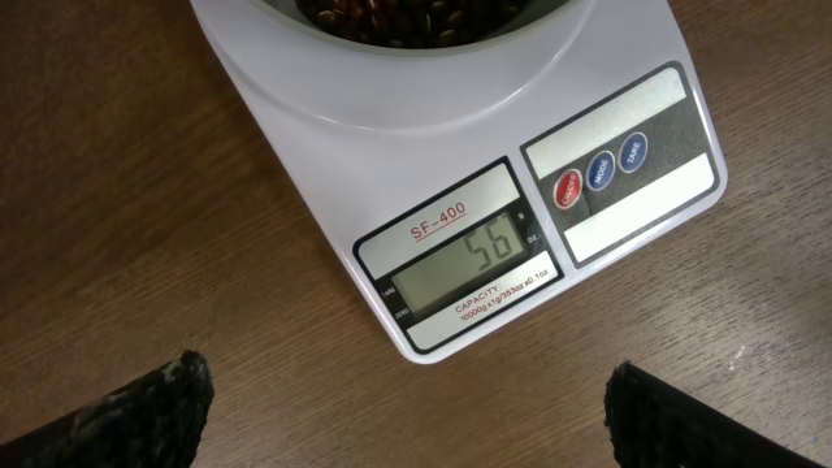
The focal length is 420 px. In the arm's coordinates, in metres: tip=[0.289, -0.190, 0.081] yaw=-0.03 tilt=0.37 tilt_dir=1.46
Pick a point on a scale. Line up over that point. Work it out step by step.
Scale: at (495, 160)
Spot straight below the gripper: (408, 304)
Error right in the image ≈ 0.032 m
Error up in the image ≈ 0.056 m
Image right, in the arm's axes = (cos(yaw), sin(yaw)) = (cos(-0.03), sin(-0.03)) = (1.000, -0.030)
Image up, in the arm's axes = (-sin(yaw), cos(yaw)) = (0.030, 1.000)
Move = error right · image right + error up · image up = 0.032 · (1.000, -0.030) + 0.056 · (0.030, 1.000) = (0.034, 0.055) m
New position = tip + move = (0.289, -0.190) + (0.034, 0.055) = (0.323, -0.135) m
Length of the move = √(0.034² + 0.055²) = 0.065 m
Already lined up (within 0.02 m)? 0.065 ≥ 0.02, so no
